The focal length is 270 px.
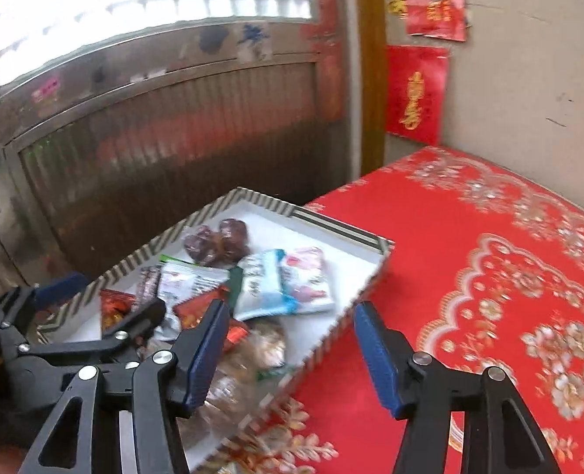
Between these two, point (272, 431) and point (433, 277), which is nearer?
point (272, 431)

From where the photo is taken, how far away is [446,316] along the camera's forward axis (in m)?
0.214

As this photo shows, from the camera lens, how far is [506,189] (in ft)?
1.295

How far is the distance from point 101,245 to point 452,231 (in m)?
0.541

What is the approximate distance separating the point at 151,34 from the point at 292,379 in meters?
0.468

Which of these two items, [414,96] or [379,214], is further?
[414,96]

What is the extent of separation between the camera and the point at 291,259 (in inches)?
10.44

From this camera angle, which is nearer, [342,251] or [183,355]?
[183,355]

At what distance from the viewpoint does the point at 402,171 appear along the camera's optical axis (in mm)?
454

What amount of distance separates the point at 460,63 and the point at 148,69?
645 millimetres

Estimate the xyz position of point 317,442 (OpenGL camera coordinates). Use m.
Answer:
(0.018, -0.140, -0.144)

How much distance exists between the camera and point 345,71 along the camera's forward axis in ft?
1.892

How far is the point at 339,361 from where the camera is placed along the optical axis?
195mm

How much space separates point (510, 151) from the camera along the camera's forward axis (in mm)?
450

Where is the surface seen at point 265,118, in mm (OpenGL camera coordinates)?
(-52, 237, -502)

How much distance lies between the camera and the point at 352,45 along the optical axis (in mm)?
530

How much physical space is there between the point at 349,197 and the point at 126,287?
325 mm
